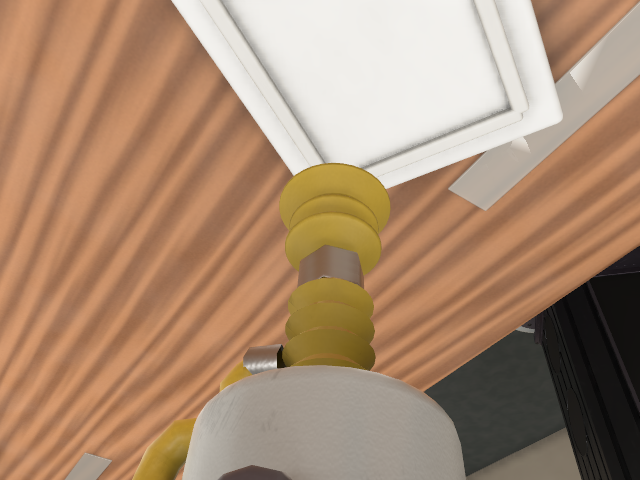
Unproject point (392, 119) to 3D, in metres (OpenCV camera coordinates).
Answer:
(0.036, -0.061, 0.279)

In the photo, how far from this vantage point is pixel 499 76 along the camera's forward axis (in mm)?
261

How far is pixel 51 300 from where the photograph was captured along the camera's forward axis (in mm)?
416

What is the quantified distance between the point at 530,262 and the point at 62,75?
30.0 centimetres

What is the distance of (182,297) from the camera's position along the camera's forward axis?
1.334ft

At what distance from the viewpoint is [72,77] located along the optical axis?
11.38 inches

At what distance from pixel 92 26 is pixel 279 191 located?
0.430 feet

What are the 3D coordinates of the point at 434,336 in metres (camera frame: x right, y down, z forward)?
(0.087, 0.074, 0.424)

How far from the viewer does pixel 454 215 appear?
0.341 m

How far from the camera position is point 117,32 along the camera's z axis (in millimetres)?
271

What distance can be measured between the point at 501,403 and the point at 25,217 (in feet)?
5.841

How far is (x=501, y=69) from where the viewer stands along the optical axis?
253 mm

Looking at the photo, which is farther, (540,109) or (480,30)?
(540,109)

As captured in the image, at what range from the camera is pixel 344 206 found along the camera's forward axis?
0.370 ft

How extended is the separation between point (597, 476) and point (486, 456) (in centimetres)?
134.3

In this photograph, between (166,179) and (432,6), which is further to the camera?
(166,179)

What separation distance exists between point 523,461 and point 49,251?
205.4 cm

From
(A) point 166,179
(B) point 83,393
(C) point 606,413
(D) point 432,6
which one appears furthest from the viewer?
(C) point 606,413

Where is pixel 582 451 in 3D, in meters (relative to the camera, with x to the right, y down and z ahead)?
(0.444, 0.358, 0.939)

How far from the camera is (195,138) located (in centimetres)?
31.1

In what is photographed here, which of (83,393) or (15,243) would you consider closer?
(15,243)

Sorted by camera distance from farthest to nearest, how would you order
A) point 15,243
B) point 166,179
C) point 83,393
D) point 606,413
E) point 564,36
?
point 606,413 > point 83,393 > point 15,243 > point 166,179 > point 564,36

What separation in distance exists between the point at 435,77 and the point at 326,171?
6.62 inches
